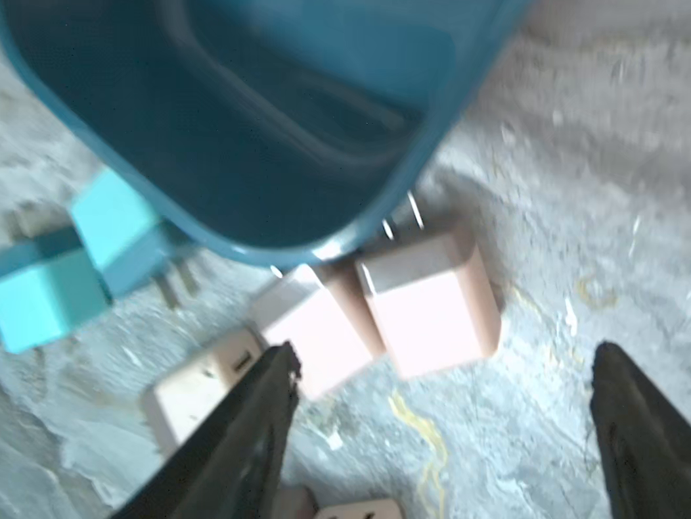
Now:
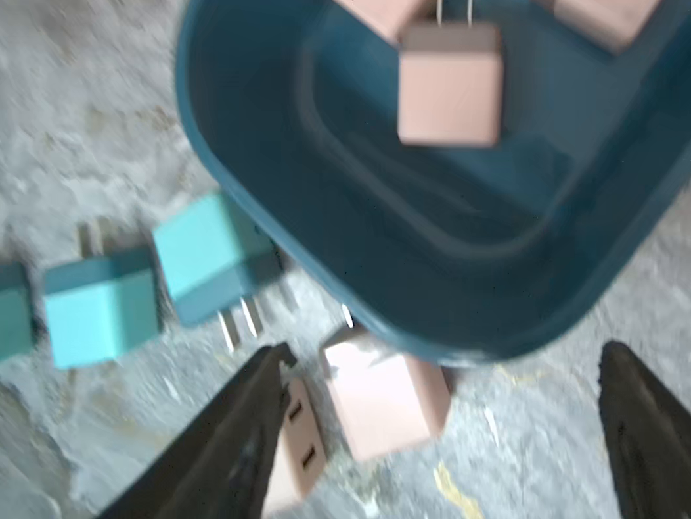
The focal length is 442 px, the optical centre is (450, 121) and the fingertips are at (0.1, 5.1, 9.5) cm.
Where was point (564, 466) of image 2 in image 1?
[513, 378]
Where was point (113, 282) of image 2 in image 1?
[42, 264]
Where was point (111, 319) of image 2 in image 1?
[49, 298]
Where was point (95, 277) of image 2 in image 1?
[23, 261]
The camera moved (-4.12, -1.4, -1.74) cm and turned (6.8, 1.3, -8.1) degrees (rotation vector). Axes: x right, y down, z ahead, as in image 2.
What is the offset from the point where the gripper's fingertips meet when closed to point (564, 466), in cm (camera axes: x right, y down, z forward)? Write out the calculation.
Same point in image 1: (513, 378)
Lens distortion: small
Without the rotation = (513, 378) rotated by (-6.8, -1.3, 8.1) degrees = (464, 459)
Shift in x = 464 − 564 = -100 px
Pixels from centre = 464 − 450 = 14 px
Depth = (focal length × move right − pixels from centre × move ahead) ÷ shift = (442 × (-4.12) − 14 × (-1.74)) ÷ (-100) = (-1821.04 − (-24.36)) ÷ (-100) = -1796.68 ÷ (-100) = 18.0 cm
Right of the camera ≈ 4.7 cm
Down from the camera ≈ 13.1 cm
From the fingertips = (right, down, depth) − fingertips = (4.7, 13.1, 18.0) − (0.1, 5.1, 9.5) = (4.6, 8.0, 8.5) cm
Is that point where the fingertips would close? no
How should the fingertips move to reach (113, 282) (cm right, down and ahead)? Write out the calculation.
Same point in image 1: (42, 264)
Lens distortion: small
Without the rotation = (42, 264) rotated by (-6.8, -1.3, 8.1) degrees = (-15, 264)
Shift in x = -15 − 113 = -128 px
Pixels from centre = -15 − 450 = -465 px
Depth = (focal length × move right − pixels from centre × move ahead) ÷ shift = (442 × (-4.12) − (-465) × (-1.74)) ÷ (-128) = (-1821.04 − 809.1) ÷ (-128) = -2630.14 ÷ (-128) = 20.5 cm
Right of the camera ≈ -15.6 cm
Down from the camera ≈ 7.0 cm
From the fingertips = (right, down, depth) − fingertips = (-15.6, 7.0, 20.5) − (0.1, 5.1, 9.5) = (-15.7, 1.9, 11.0) cm
Is that point where the fingertips would close? no
